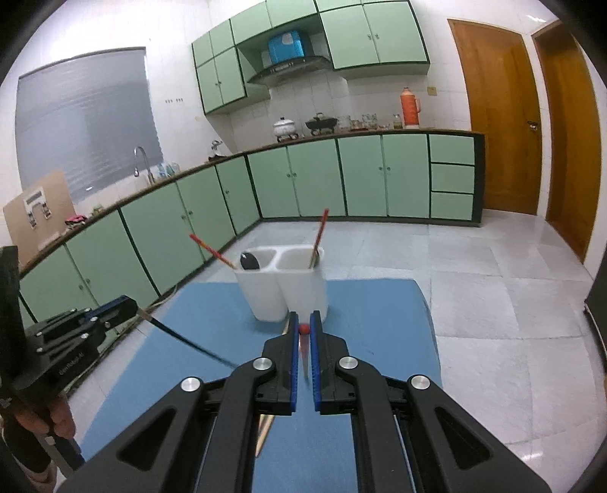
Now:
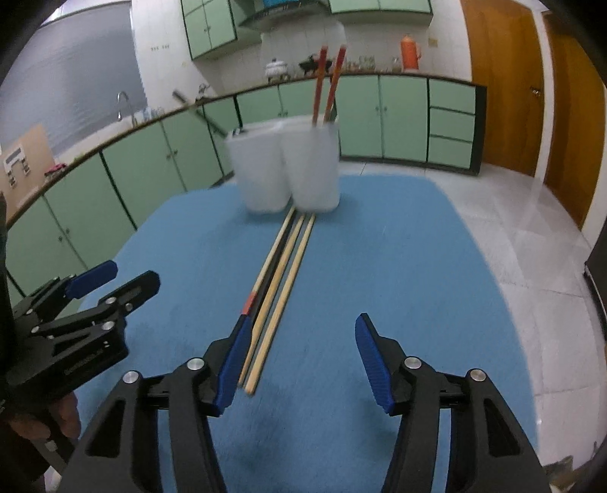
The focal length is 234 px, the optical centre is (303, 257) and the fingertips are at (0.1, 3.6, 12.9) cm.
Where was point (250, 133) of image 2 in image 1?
[254, 270]
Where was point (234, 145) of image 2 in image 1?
[241, 275]
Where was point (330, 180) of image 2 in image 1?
[318, 302]
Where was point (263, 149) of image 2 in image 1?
[264, 282]
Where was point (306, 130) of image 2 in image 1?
[297, 273]
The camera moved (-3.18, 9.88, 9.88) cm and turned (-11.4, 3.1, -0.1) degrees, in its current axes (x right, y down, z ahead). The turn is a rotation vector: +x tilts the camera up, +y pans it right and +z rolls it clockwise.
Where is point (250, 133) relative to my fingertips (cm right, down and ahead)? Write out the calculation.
Match in image 1: (254, 270)
Lens distortion: too large to triangulate
Estimated depth: about 24.8 cm
Right of the camera: about -6.4 cm
Down from the camera: about -15.0 cm
From the fingertips = (right, down, depth) - fingertips = (-6.4, -15.0, 24.8) - (0.1, 3.6, 12.9) = (-6.5, -18.6, 11.9) cm
Would closing now pinch that exact spot? no
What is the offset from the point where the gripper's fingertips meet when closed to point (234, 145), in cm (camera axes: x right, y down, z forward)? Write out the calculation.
Match in image 1: (241, 275)
Lens distortion: too large to triangulate
Estimated depth: about 25.5 cm
Right of the camera: about -8.6 cm
Down from the camera: about -13.9 cm
From the fingertips = (right, down, depth) - fingertips = (-8.6, -13.9, 25.5) - (0.1, 3.6, 12.9) = (-8.7, -17.5, 12.6) cm
Would closing now pinch that exact spot? no
